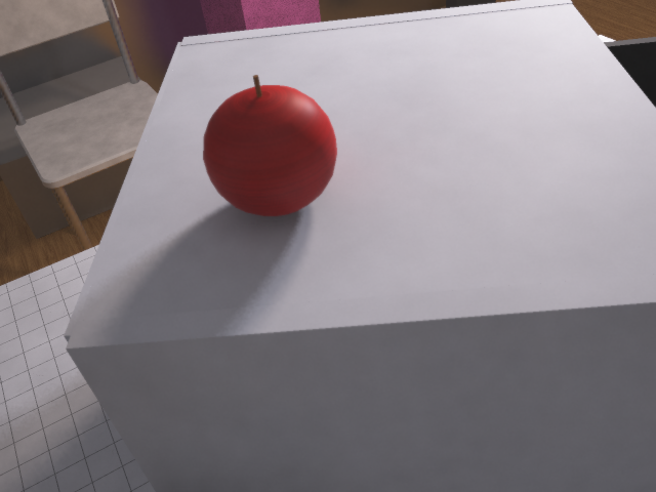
Operator: Does the camera see the point at (651, 463) at a greater distance than the point at (323, 287)?
(a) Yes (b) No
Robot: (a)
Operator: What's the range from the camera to the point at (358, 490)?
(a) 56.4 cm (b) 35.7 cm
Robot: (b)
Operator: Range to the point at (203, 189)?
(a) 34.3 cm (b) 7.4 cm (c) 15.9 cm (d) 73.7 cm
Robot: (a)
Operator: What's the distance from my viewpoint to the point at (407, 93)?
(a) 18.4 cm (b) 85.5 cm (c) 184.4 cm (d) 39.7 cm
Robot: (d)
Operator: What depth does the camera see the point at (548, 135) at?
(a) 68.6 cm (b) 24.5 cm (c) 34.5 cm (d) 48.7 cm
Robot: (c)
Operator: Give me the range from the camera to the point at (537, 474).
(a) 34.6 cm (b) 20.5 cm
Robot: (a)
Operator: Now find how far the point at (537, 474) is from the point at (651, 463).
(a) 6.2 cm (b) 3.9 cm (c) 9.8 cm (d) 2.4 cm
Robot: (a)
